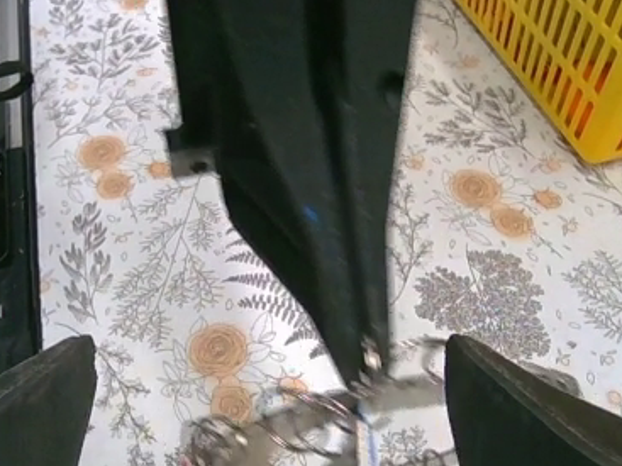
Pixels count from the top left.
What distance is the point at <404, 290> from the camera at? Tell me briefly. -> Along the camera's viewing axis, the point at <404, 290> is 0.466m out.
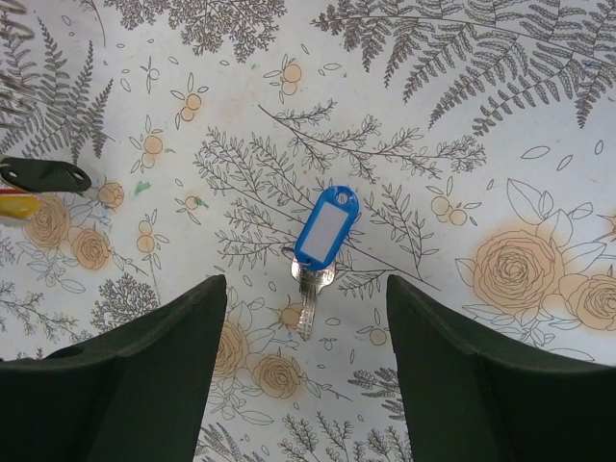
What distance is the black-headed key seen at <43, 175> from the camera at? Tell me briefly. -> Along the camera's viewing axis, the black-headed key seen at <43, 175> is 0.202m out.
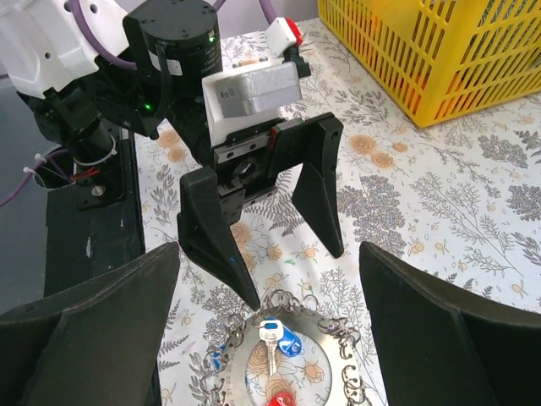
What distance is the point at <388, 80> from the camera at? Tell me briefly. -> Along the camera's viewing axis, the point at <388, 80> is 0.530m out.
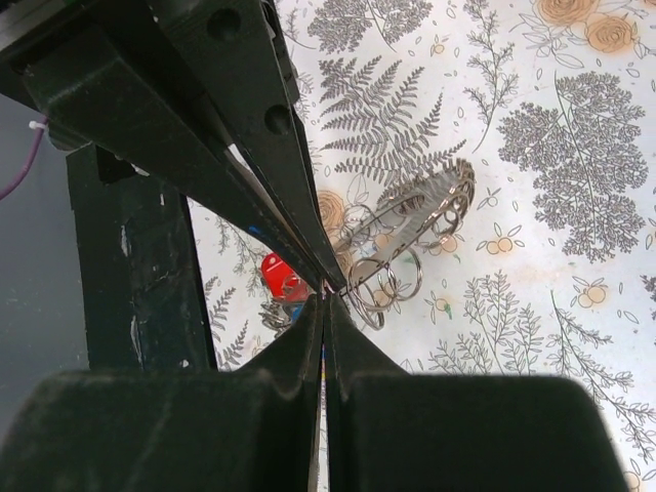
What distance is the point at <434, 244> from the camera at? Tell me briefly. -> Along the camera's viewing axis, the point at <434, 244> is 0.284m out.
